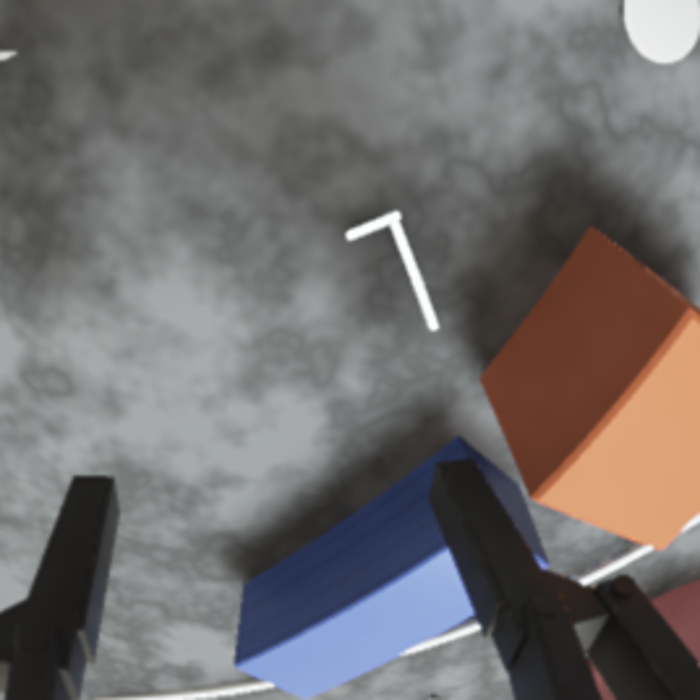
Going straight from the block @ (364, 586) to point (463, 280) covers 86 mm.
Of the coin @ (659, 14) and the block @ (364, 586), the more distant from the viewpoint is the block.
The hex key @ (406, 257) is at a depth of 148 mm.
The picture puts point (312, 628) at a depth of 168 mm.
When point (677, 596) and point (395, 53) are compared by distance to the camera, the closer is point (395, 53).
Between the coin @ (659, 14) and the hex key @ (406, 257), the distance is 88 mm.
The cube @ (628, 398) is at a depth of 116 mm.
